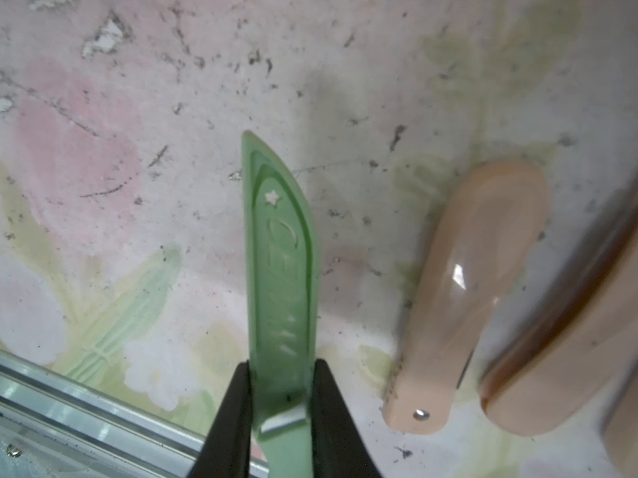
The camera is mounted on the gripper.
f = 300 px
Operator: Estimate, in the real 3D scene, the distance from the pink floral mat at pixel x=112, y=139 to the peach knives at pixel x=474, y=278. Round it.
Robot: 13cm
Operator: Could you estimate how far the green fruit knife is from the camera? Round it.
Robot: 8cm
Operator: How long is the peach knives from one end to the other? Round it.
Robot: 10cm
